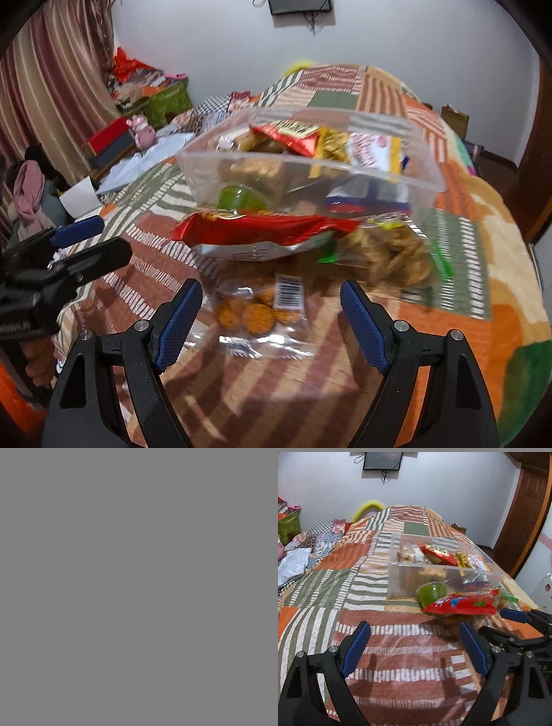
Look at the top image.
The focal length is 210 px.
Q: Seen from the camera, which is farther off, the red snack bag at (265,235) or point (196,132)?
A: point (196,132)
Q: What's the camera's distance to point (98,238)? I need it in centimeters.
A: 25.0 cm
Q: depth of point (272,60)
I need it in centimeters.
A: 118.2 cm
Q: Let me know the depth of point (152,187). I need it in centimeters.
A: 31.4 cm
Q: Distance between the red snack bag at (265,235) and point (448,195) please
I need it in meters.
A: 0.246 m
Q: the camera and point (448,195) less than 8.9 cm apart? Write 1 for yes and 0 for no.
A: 0
